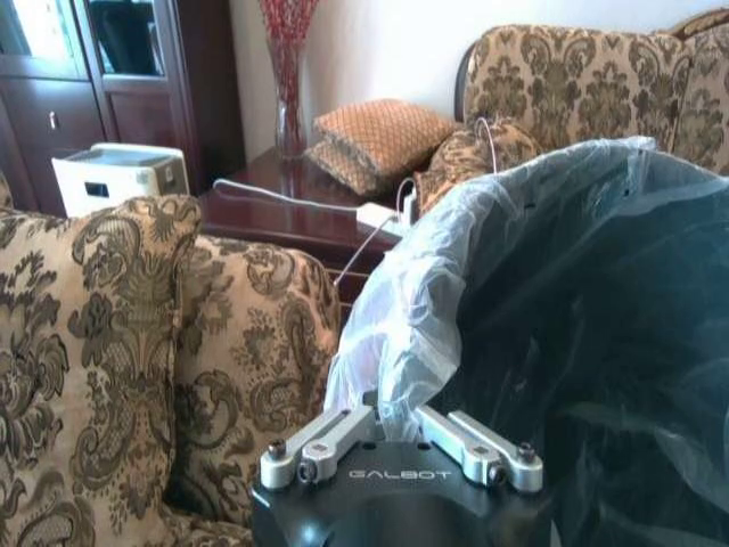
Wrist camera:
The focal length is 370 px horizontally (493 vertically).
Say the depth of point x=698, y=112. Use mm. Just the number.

1276

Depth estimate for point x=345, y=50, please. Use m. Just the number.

1.74

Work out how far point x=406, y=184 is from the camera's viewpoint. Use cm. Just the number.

118

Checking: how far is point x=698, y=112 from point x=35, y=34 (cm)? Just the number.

268

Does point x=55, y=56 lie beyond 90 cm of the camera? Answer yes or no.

Yes.

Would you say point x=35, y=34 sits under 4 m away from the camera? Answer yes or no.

Yes.

